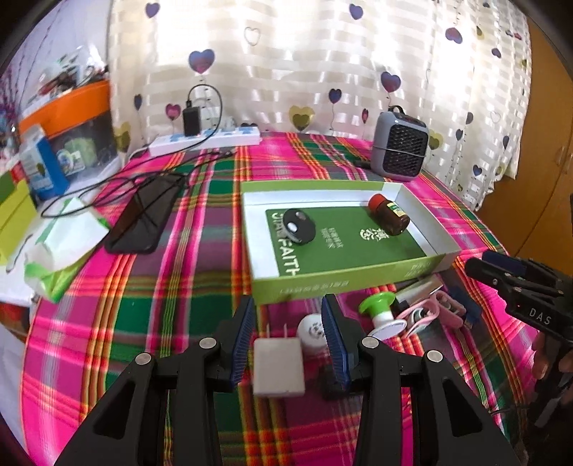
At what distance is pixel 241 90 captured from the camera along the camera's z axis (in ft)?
1.438

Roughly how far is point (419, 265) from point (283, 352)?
0.512 ft

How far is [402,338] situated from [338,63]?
1.953ft

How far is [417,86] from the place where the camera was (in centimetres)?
42.8

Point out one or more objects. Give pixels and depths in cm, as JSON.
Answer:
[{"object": "pink-and-green plaid tablecloth", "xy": [172, 287], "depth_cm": 18.2}, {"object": "shallow green-and-white cardboard box", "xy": [423, 215], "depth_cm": 26.5}, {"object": "flat white plug-in charger block", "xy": [278, 366], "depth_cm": 12.7}, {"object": "small white round cap", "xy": [311, 328], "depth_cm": 15.0}, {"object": "red cap", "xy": [376, 202], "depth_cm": 26.8}]

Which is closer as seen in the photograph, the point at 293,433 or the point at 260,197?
the point at 293,433

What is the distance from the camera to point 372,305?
0.535 ft

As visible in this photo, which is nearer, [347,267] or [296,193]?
[347,267]

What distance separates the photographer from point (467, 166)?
0.673 m

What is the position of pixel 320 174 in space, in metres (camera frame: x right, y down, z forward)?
(0.059, -0.119, 0.364)

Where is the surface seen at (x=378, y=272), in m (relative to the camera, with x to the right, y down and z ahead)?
(0.081, 0.025, 0.180)

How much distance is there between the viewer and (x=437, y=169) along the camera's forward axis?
2.173 ft

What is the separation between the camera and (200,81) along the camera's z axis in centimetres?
39.7

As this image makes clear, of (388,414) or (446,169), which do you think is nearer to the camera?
(388,414)

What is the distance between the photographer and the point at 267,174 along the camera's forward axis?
0.344 meters

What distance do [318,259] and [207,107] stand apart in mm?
488

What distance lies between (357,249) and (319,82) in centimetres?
46.8

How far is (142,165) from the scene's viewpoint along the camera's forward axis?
1.206 feet
